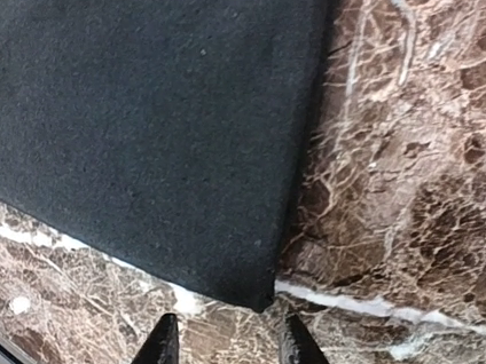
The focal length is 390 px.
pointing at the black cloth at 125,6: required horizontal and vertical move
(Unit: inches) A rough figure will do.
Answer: 1 inch left, 3 inches up.
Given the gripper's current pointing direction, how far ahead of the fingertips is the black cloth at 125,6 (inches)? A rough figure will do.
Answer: Approx. 2 inches.
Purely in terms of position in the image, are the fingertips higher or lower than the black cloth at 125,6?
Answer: The fingertips are lower in the image.
